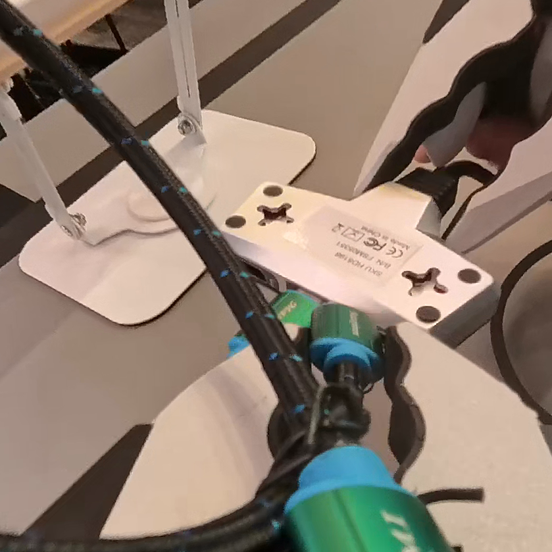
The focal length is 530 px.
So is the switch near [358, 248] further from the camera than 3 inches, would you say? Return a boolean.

true

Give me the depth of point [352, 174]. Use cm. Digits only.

43.7

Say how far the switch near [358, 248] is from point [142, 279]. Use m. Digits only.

0.265

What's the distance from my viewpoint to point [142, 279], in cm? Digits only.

41.3

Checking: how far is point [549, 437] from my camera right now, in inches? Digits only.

3.2

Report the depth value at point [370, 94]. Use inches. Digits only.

20.0

